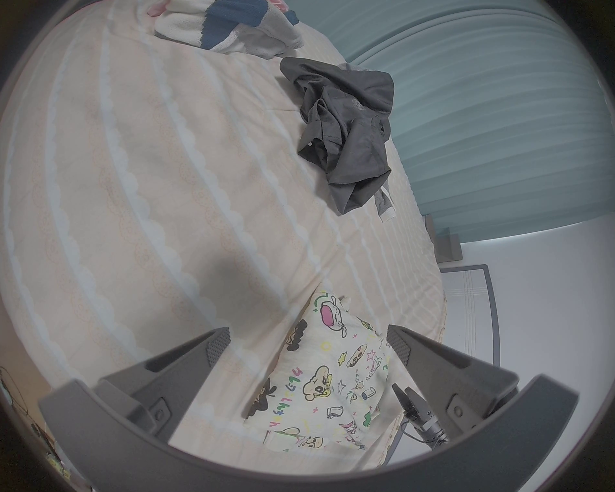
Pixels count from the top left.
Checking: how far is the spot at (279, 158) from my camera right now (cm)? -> 23.4 cm.
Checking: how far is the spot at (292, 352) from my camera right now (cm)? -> 16.8 cm.
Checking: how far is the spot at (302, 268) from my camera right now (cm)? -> 23.5 cm.
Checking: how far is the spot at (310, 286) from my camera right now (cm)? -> 23.8 cm.
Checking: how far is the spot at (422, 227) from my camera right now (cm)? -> 98.6 cm.
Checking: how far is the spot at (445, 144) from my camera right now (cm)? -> 87.3 cm.
